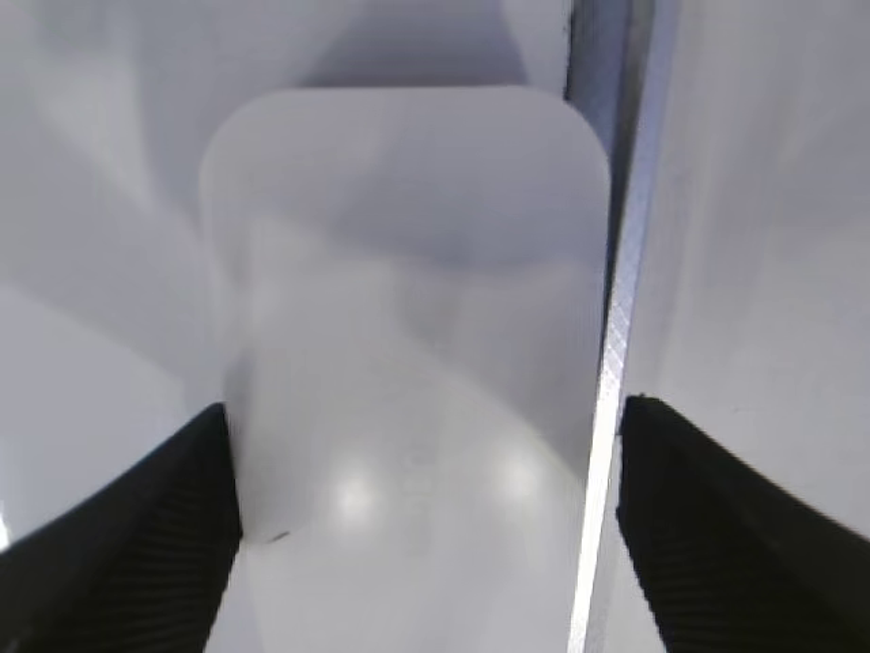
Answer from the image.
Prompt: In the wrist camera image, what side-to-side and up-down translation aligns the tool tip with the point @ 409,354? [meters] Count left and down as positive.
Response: (0.004, -0.021)

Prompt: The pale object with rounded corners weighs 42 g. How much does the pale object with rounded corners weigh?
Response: 42 g

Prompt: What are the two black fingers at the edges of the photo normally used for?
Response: Gripping and holding objects

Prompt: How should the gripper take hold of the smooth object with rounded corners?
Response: Gently, by its two sides

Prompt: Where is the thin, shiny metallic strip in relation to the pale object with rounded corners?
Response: The shiny strip is just to the right of the pale rounded object.

